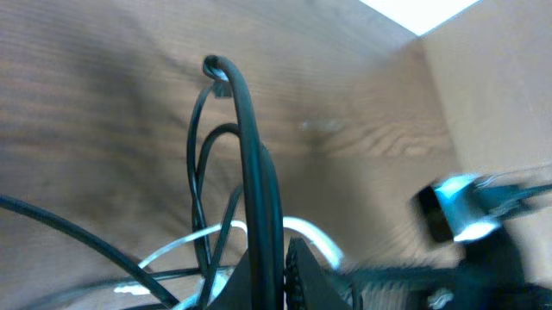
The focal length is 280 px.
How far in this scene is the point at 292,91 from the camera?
0.382 m

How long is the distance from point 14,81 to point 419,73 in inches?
30.21

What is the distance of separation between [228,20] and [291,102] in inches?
5.02

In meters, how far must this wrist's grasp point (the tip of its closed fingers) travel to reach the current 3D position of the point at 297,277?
0.030

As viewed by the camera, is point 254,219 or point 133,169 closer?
point 254,219

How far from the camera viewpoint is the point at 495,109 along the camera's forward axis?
664 mm

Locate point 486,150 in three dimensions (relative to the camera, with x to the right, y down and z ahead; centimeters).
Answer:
(50.8, -1.3, 67.9)

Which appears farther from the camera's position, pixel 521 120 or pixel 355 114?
pixel 521 120

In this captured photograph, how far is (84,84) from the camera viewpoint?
0.731 feet

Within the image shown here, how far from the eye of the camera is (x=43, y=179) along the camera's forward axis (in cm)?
19.1

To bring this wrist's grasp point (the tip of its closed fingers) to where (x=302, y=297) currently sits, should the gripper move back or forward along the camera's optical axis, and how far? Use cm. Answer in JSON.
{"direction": "back", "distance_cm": 3.6}

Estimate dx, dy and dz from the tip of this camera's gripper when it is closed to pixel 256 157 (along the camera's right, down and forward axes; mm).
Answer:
(-5, -33, -15)

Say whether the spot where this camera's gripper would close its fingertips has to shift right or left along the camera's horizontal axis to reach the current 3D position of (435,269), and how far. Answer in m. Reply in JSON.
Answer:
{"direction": "right", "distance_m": 0.086}

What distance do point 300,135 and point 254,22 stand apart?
6.42 inches

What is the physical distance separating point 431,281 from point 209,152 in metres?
0.209

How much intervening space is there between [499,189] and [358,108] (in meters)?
0.317

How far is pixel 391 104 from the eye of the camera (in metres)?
0.560

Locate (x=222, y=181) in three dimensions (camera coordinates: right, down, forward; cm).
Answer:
(-5.5, 2.6, 27.8)

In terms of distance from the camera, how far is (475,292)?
5.62 inches

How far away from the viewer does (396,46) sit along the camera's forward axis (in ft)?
2.177

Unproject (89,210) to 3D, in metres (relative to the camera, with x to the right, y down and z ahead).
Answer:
(-0.139, 0.040, 0.203)

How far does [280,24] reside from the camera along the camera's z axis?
0.405m

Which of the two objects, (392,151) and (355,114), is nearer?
(355,114)

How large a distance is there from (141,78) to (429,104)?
0.671 m

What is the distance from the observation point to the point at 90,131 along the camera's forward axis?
217 mm

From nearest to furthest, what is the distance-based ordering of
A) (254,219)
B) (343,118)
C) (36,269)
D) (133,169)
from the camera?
(254,219)
(36,269)
(133,169)
(343,118)

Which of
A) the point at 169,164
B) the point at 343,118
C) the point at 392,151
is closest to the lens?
the point at 169,164
